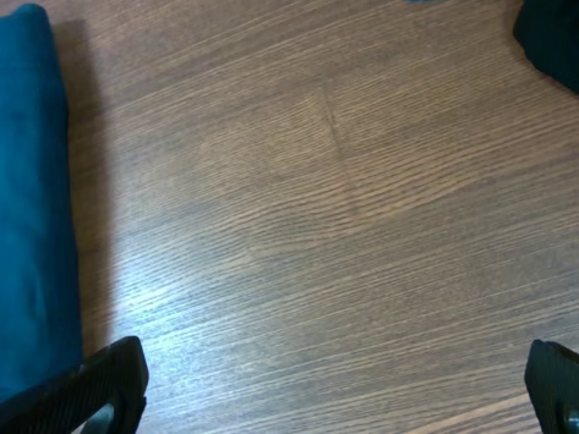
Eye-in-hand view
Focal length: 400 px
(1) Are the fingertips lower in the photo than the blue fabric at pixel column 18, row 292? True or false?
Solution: True.
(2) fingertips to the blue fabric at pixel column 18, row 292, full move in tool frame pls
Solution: Move the gripper 0.204 metres left, 0.076 metres down and 0.129 metres forward.
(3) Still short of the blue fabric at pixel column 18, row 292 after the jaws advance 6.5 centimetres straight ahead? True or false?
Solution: true
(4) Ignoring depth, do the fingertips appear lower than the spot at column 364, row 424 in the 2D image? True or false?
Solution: False.
